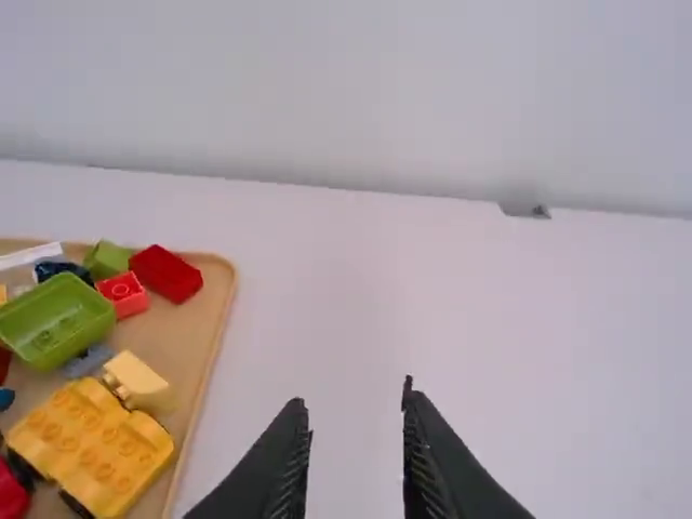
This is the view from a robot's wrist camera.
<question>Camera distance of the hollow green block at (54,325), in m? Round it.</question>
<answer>The camera is 0.31 m from the hollow green block at (54,325).</answer>
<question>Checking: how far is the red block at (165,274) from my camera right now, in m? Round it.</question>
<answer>About 0.38 m from the camera.</answer>
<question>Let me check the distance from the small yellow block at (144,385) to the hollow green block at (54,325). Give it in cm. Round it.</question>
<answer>They're about 9 cm apart.</answer>
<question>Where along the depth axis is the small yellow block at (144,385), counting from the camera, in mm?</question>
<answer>Looks like 288 mm.</answer>
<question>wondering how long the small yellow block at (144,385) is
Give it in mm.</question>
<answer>Probably 56 mm.</answer>
